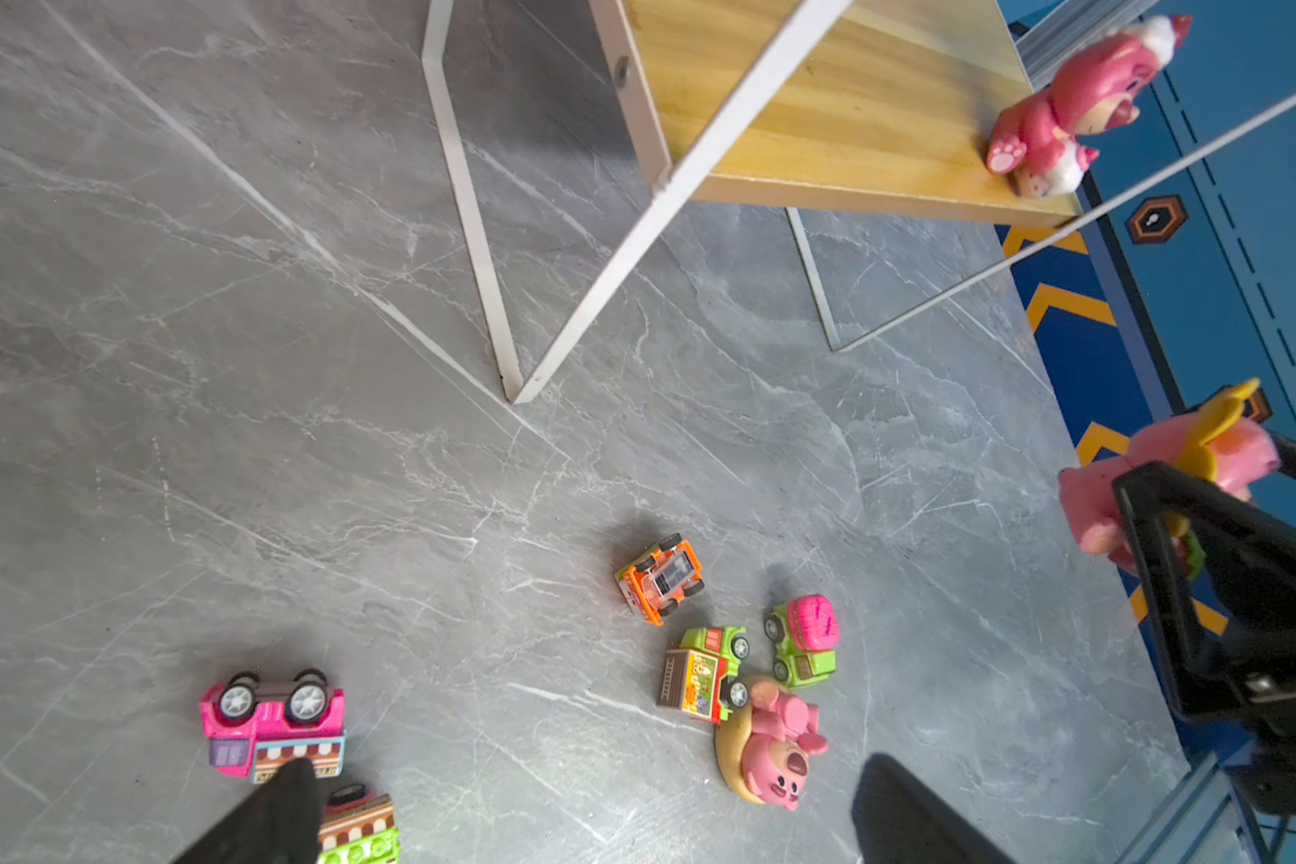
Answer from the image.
Width of the orange car at (663, 579) please.
[a] 4.5 centimetres
[b] 9.3 centimetres
a

Figure out whether the pink car at (268, 724) or the pink bear at (1084, 106) is nearer the camera.
[a] the pink car
[b] the pink bear
a

Depth reading at the orange car at (663, 579)?
[a] 9.6 centimetres
[b] 16.4 centimetres
[c] 28.1 centimetres
c

